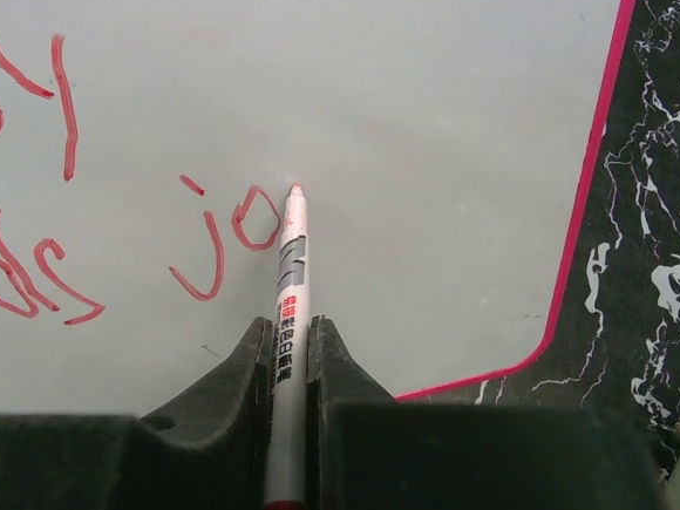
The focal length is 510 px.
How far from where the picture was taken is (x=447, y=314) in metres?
0.24

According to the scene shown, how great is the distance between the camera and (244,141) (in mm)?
177

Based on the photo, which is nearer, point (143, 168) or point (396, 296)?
point (143, 168)

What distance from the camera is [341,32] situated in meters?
0.16

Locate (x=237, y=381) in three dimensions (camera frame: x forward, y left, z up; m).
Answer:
(0.093, 0.019, -0.023)

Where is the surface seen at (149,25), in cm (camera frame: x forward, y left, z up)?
(15.1, 5.7, 6.8)

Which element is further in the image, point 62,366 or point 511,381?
point 511,381

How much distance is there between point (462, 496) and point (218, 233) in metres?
0.18

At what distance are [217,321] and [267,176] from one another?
2.93 inches

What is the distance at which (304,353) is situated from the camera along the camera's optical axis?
0.12 metres

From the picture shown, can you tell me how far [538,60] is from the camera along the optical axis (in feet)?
0.62

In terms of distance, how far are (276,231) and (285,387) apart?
0.330ft

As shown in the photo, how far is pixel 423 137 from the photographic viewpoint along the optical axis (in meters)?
0.19

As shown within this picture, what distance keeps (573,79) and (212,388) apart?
17.9 centimetres

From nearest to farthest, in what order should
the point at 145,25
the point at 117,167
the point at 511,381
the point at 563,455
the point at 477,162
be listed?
1. the point at 563,455
2. the point at 145,25
3. the point at 117,167
4. the point at 477,162
5. the point at 511,381

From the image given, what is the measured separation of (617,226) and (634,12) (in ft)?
0.63

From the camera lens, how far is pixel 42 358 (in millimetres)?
217

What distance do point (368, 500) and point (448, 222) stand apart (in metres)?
0.19

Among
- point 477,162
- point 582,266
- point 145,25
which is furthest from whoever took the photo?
point 582,266

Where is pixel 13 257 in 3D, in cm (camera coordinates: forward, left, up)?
(18.7, 12.4, -0.1)

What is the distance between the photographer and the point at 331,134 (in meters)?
0.18

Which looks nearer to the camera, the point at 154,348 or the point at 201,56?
the point at 201,56

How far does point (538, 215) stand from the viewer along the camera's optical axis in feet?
0.73
